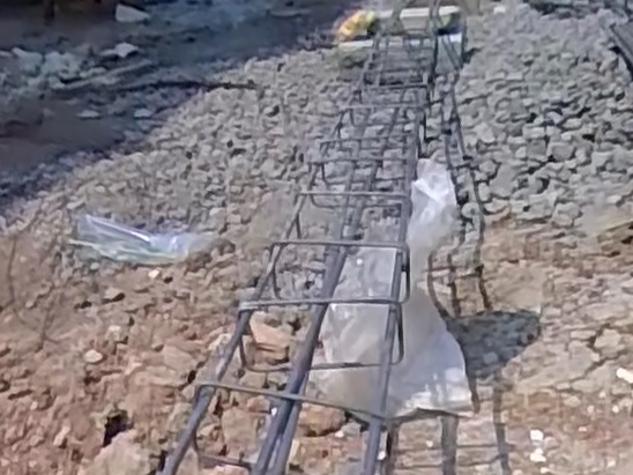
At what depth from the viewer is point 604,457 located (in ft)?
2.870

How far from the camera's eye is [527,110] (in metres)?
1.575

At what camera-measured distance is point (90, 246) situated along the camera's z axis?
1.389m

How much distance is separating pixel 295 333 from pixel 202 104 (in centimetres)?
115.4

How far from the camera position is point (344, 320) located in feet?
2.996

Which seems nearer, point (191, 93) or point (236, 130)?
point (236, 130)

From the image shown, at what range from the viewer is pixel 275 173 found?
1.718 metres

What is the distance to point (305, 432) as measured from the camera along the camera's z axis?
953 millimetres

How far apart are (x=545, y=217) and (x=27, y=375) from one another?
868 mm

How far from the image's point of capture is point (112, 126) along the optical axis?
210.2 centimetres

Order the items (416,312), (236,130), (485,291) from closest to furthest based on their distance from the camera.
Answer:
1. (416,312)
2. (485,291)
3. (236,130)

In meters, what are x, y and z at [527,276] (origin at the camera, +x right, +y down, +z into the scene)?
(0.304, 0.056, 1.205)

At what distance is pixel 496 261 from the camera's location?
123.5 centimetres

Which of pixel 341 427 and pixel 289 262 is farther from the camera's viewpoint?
pixel 289 262

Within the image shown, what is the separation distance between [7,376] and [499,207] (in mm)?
859

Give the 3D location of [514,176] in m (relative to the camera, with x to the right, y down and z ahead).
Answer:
(0.354, -0.110, 1.494)

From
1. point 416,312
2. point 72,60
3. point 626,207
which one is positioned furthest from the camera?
point 72,60

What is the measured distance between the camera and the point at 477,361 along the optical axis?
3.492 feet

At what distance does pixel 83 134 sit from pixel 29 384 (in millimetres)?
1105

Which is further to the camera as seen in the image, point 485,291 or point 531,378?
point 485,291

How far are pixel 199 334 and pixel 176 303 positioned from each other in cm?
10.3

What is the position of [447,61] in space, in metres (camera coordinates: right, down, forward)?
(0.344, -0.461, 2.190)

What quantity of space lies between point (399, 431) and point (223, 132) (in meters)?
1.088
